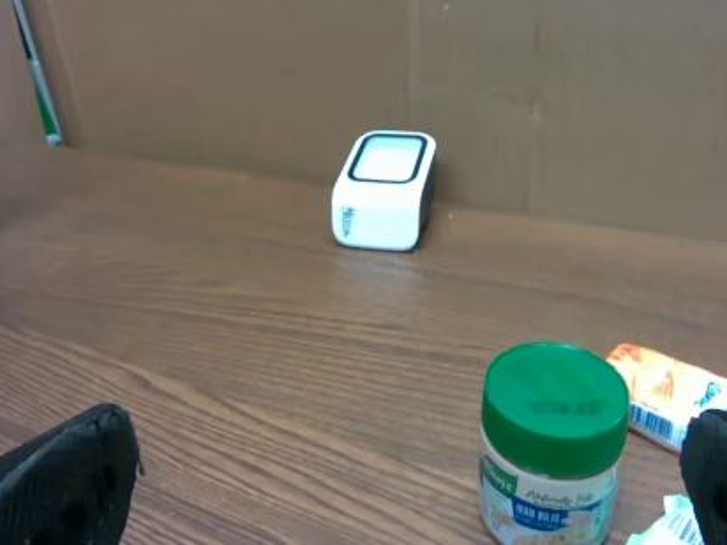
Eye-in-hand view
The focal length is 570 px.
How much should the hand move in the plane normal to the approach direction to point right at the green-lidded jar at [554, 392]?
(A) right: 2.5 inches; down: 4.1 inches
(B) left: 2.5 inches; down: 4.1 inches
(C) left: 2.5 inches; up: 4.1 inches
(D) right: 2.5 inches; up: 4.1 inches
A
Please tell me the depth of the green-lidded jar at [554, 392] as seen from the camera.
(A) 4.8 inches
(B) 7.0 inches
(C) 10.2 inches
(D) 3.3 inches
C
